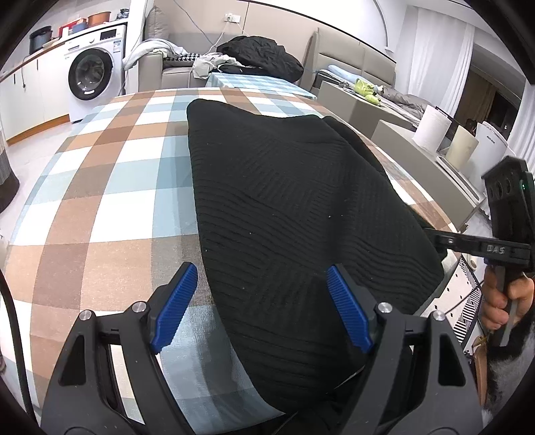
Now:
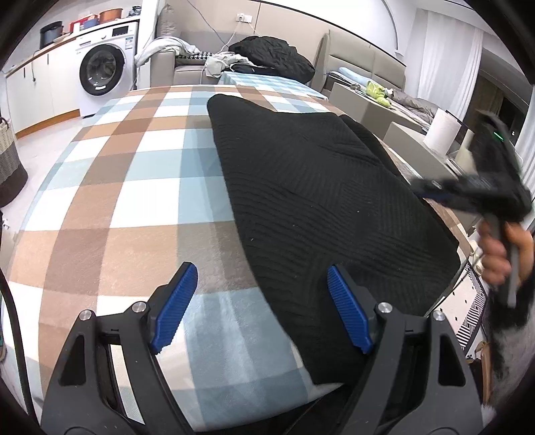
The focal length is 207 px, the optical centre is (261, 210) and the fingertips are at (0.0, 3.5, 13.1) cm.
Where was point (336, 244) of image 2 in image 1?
[297, 254]
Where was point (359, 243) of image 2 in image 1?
[327, 252]
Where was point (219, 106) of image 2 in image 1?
[197, 112]
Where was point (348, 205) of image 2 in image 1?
[321, 211]
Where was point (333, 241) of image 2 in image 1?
[294, 251]
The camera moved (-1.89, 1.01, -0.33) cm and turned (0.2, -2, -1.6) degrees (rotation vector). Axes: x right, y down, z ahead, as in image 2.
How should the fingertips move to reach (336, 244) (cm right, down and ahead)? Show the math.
Match in image 1: (297, 254)
Lens distortion: too large to triangulate
Depth by eye ≈ 16.7 cm
Right of the camera ≈ 6.4 cm
Down from the camera ≈ 2.9 cm
From the fingertips = (right, down, depth) - fingertips = (6.4, 2.9, 16.7) - (0.0, 3.5, 13.1) = (6.4, -0.6, 3.6) cm
Between the fingers? no
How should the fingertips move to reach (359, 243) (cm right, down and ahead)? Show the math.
Match in image 1: (327, 252)
Lens distortion: too large to triangulate
Depth by eye ≈ 17.3 cm
Right of the camera ≈ 9.0 cm
Down from the camera ≈ 3.1 cm
From the fingertips = (right, down, depth) - fingertips = (9.0, 3.1, 17.3) - (0.0, 3.5, 13.1) = (9.0, -0.4, 4.2) cm
Between the fingers? no
